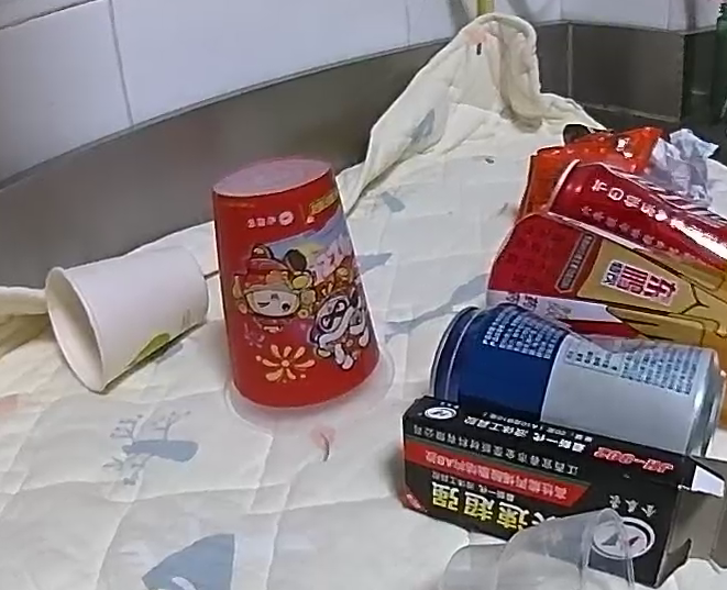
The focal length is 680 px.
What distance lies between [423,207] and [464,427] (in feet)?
1.112

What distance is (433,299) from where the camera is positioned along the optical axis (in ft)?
1.377

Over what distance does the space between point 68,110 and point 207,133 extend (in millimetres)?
118

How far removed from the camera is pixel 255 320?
0.307 metres

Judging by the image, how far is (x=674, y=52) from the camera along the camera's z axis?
0.778 m

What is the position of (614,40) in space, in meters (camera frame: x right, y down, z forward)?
(0.320, -0.356, 0.830)

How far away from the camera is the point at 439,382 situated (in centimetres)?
27.2

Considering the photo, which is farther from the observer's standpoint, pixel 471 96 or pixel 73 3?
pixel 471 96

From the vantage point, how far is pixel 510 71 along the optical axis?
68.8 centimetres

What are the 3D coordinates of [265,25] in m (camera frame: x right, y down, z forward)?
(-0.091, -0.237, 0.563)

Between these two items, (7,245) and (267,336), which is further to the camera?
(7,245)

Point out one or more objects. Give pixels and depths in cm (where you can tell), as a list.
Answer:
- black carton [558,491]: 22.5 cm
- quilted cream cloth [51,533]: 27.8 cm
- white paper cup [122,319]: 36.7 cm
- red paper cup [293,298]: 30.1 cm
- orange drink bottle [701,336]
- blue-silver can [579,385]: 23.8 cm

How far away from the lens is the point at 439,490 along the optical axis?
0.835ft

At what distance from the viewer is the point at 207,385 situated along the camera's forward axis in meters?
0.369

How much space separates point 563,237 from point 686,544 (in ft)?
0.522

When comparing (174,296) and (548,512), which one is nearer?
(548,512)

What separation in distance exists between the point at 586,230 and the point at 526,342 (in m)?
0.093

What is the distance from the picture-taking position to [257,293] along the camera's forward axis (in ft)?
0.988
